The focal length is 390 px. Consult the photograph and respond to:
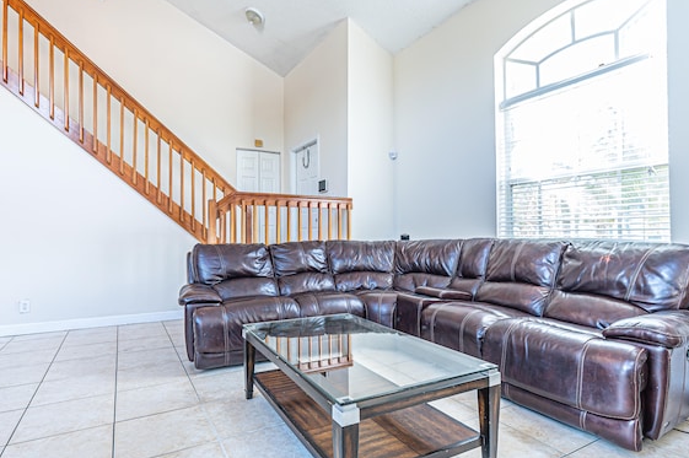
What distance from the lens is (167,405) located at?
2.24m

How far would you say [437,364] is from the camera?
5.74 feet

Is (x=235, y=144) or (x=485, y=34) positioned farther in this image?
(x=235, y=144)

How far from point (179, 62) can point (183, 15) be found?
72cm

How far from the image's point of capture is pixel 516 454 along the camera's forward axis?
1.76m

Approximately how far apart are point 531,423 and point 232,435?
154cm

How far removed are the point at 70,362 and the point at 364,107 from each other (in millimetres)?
4064

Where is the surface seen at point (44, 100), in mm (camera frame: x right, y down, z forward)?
(-3230, -1389, 4102)

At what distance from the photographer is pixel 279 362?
1.80 meters

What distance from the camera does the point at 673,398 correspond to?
1809mm

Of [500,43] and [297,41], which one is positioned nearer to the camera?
[500,43]

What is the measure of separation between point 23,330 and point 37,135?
206cm

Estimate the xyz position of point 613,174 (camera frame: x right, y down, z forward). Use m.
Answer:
(2.03, -0.41, 2.99)

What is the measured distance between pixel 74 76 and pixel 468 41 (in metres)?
4.90

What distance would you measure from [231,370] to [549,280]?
94.3 inches

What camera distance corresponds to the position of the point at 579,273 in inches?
105

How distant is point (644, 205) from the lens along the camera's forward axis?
2.81 m

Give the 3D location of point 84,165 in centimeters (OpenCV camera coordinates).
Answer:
(-291, -71, 426)

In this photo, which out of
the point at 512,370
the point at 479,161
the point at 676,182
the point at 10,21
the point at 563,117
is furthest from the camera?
the point at 10,21

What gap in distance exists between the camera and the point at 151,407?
222 centimetres

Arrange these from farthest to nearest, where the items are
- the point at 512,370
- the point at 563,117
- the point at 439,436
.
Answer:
1. the point at 563,117
2. the point at 512,370
3. the point at 439,436

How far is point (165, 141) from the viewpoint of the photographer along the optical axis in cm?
485

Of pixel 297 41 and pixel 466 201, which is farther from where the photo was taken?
pixel 297 41
